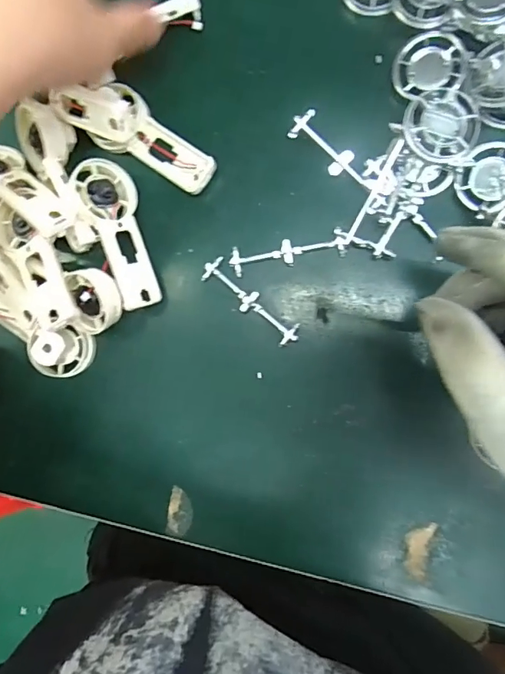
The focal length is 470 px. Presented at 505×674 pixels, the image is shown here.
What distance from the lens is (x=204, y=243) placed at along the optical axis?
29.6cm

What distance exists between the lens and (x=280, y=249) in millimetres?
286

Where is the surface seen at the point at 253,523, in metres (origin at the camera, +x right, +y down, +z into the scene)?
(0.001, 0.115, 0.287)

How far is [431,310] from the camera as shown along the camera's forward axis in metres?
0.192

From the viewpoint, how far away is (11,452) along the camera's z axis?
32.1 centimetres

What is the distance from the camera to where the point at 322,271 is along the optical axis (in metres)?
0.283

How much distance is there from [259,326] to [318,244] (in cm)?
6.1

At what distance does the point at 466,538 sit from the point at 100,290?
0.258m

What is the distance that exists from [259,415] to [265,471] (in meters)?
0.034

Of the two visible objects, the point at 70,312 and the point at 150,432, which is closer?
the point at 70,312

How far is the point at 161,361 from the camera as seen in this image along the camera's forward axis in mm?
302

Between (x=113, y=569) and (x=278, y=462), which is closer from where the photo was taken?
(x=278, y=462)

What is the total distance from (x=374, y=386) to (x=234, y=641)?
0.514ft

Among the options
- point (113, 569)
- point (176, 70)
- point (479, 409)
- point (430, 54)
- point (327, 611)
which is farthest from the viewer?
point (113, 569)

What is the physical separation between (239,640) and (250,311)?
180 mm

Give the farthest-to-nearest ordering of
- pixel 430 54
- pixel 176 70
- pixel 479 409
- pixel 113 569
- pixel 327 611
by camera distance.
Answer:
pixel 113 569
pixel 327 611
pixel 176 70
pixel 430 54
pixel 479 409

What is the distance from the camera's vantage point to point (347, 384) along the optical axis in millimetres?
282

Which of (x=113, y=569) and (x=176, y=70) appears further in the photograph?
(x=113, y=569)

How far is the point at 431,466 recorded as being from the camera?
27.5cm

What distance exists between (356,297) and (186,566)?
251 mm

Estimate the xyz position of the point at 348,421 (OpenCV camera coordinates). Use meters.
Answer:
(0.058, 0.051, 0.282)

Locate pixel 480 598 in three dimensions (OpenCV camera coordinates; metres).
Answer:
(0.129, 0.148, 0.264)

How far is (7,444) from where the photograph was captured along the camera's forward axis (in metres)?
0.322
